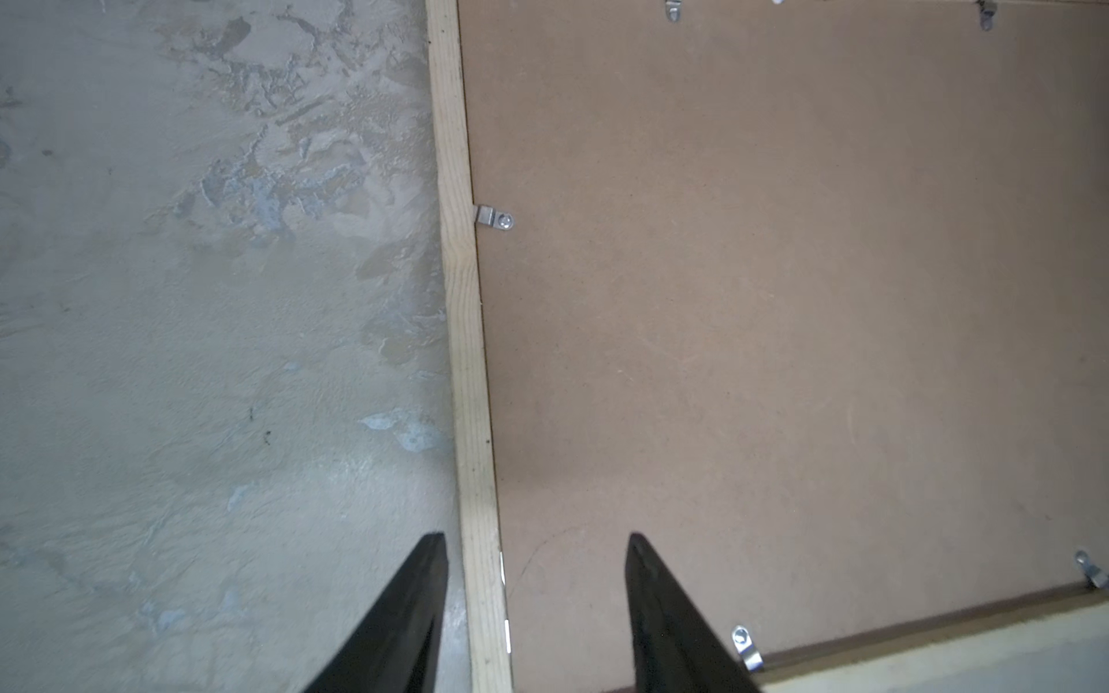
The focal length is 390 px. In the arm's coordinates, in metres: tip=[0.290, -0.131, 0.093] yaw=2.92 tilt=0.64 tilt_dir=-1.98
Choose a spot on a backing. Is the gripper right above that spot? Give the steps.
Backing: pixel (780, 330)
Where the gripper would land: (506, 488)
Error right in the picture: about 0.140 m
Error up in the picture: about 0.069 m
Picture right, in the arm's axes = (cos(yaw), sin(yaw)) = (cos(2.92), sin(2.92)) = (-0.976, 0.220)
Picture up, in the arm's axes = (-sin(yaw), cos(yaw)) = (-0.220, -0.976)
Move = error right * picture right + error up * picture up = 0.140 * (-0.976, 0.220) + 0.069 * (-0.220, -0.976) = (-0.152, -0.037) m
Goal = tip + move = (0.290, -0.131) + (-0.152, -0.037) = (0.138, -0.168) m
Distance to move = sqrt((-0.152)^2 + (-0.037)^2) = 0.156 m
Lined up (within 0.02 m)? 0.156 >= 0.02, so no
